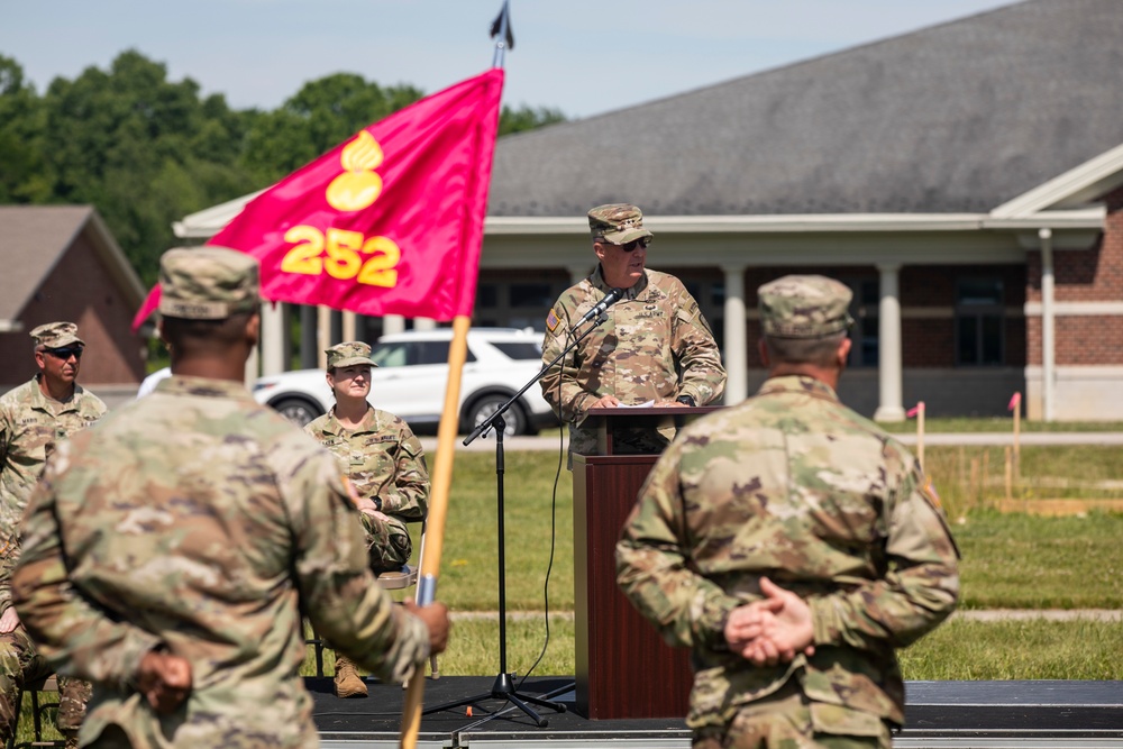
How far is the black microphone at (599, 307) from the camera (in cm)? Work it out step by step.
Edge pixels: (576, 328), (616, 288)
Physical size across the view ≈ 24.9 cm
Size in pixels = √((616 − 576)² + (328 − 288)²) = 57 px
Focal length ≈ 3000 px
Distance = focal length × physical size ÷ size in pixels = 3000 × 24.9 ÷ 57 = 1310.5 cm
